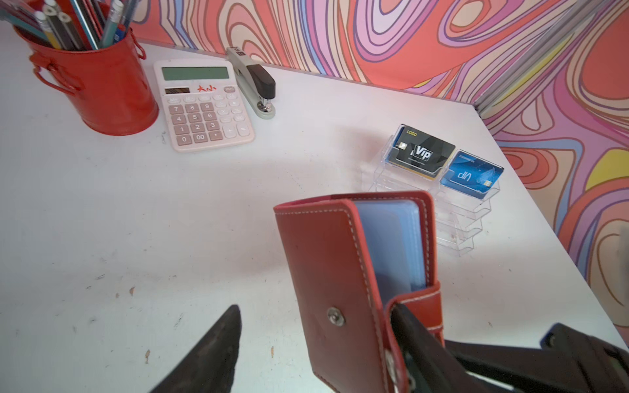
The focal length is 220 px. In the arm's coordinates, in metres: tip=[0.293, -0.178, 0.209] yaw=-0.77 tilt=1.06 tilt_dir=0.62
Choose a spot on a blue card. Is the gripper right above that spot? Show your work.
Blue card: pixel (470, 176)
Going straight down, the gripper lands at: (261, 335)
Error right in the picture: about 0.297 m
Error up in the picture: about 0.205 m
Picture right, in the arm's axes = (cos(yaw), sin(yaw)) = (cos(-0.77), sin(-0.77)) = (0.718, -0.696)
Picture up, in the arm's axes = (-sin(yaw), cos(yaw)) = (0.696, 0.718)
Move = error right * picture right + error up * picture up = 0.297 * (0.718, -0.696) + 0.205 * (0.696, 0.718) = (0.356, -0.060) m
New position = tip + move = (0.293, -0.178) + (0.356, -0.060) = (0.649, -0.238) m
Distance to move = sqrt(0.356^2 + (-0.060)^2) = 0.361 m
Lined up (within 0.02 m)? 0.361 >= 0.02, so no
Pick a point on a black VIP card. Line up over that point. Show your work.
Black VIP card: pixel (420, 152)
Going straight down, the gripper lands at: (261, 335)
Error right in the picture: about 0.199 m
Error up in the picture: about 0.222 m
Picture right, in the arm's axes = (cos(yaw), sin(yaw)) = (cos(-0.77), sin(-0.77)) = (0.718, -0.696)
Picture up, in the arm's axes = (-sin(yaw), cos(yaw)) = (0.696, 0.718)
Move = error right * picture right + error up * picture up = 0.199 * (0.718, -0.696) + 0.222 * (0.696, 0.718) = (0.297, 0.021) m
New position = tip + move = (0.293, -0.178) + (0.297, 0.021) = (0.590, -0.157) m
Distance to move = sqrt(0.297^2 + 0.021^2) = 0.298 m
Lined up before the move (within 0.02 m)? 0.298 >= 0.02, so no
